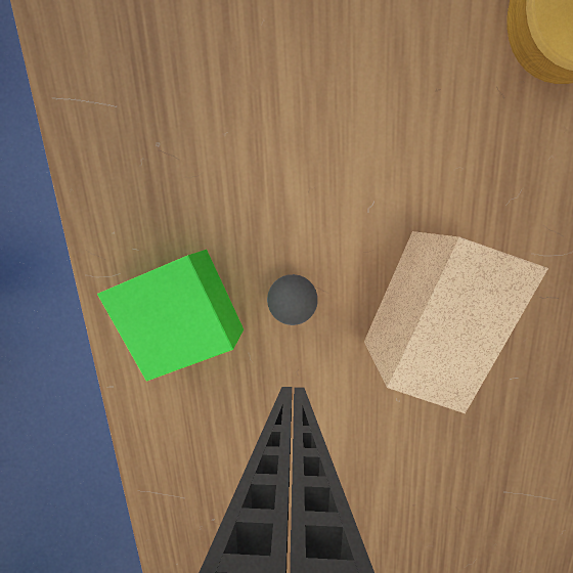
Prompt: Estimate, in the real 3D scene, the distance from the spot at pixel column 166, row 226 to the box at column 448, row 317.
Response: About 218 mm

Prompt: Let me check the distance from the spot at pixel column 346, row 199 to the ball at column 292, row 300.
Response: About 92 mm

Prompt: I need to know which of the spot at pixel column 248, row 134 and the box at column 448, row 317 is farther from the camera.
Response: The spot at pixel column 248, row 134

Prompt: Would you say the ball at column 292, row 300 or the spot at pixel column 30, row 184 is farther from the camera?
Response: The spot at pixel column 30, row 184

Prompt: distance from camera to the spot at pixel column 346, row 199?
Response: About 225 mm

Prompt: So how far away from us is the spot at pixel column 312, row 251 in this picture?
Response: About 236 mm

